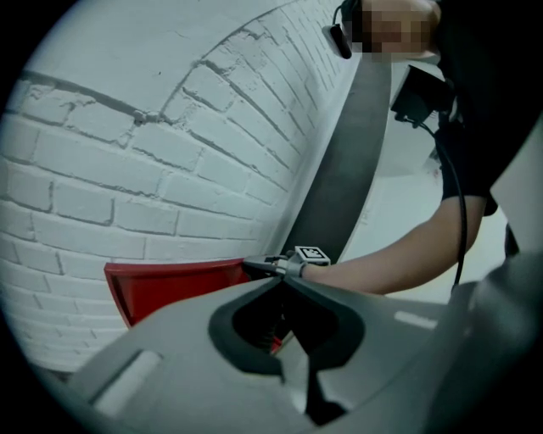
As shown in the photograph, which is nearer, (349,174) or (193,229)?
(193,229)

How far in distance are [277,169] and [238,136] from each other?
0.15 meters

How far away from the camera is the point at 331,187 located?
453 mm

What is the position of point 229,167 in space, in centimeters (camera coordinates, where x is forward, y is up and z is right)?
(26.9, 10.8, -9.8)

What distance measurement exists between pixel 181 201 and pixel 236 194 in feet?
0.41

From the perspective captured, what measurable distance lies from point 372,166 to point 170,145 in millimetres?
575

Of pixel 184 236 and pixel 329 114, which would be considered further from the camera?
pixel 329 114

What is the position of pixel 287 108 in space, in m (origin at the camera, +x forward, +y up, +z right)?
(0.305, 0.312, 0.040)

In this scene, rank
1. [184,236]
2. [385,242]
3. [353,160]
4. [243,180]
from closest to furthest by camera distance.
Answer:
1. [184,236]
2. [243,180]
3. [353,160]
4. [385,242]

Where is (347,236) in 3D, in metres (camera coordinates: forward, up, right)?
(0.403, -0.075, 0.256)

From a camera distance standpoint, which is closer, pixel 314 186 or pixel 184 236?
pixel 184 236

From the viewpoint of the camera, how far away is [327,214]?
45.0 cm

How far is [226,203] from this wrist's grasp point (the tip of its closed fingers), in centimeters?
23.7

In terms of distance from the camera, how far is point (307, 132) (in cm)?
40.2

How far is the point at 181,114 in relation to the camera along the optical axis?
6.33 inches

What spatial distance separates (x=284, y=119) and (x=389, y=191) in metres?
2.63

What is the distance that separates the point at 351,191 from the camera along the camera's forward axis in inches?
16.17

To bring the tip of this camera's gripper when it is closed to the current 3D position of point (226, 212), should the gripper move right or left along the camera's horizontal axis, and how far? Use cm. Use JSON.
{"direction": "left", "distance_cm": 12.4}

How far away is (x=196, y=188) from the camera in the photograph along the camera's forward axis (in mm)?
234

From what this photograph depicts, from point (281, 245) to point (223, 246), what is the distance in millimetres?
261

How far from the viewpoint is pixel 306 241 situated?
1.569ft

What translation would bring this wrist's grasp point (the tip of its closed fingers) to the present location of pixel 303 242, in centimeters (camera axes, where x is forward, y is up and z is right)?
(37.5, -5.1, 10.9)

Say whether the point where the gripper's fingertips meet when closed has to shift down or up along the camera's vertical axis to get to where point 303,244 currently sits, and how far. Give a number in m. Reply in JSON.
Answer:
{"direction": "down", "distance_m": 0.060}

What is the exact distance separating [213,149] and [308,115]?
356 mm

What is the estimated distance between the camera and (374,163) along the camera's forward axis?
1.211 feet

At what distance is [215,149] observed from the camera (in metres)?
0.23

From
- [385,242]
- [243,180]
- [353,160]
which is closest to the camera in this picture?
[243,180]
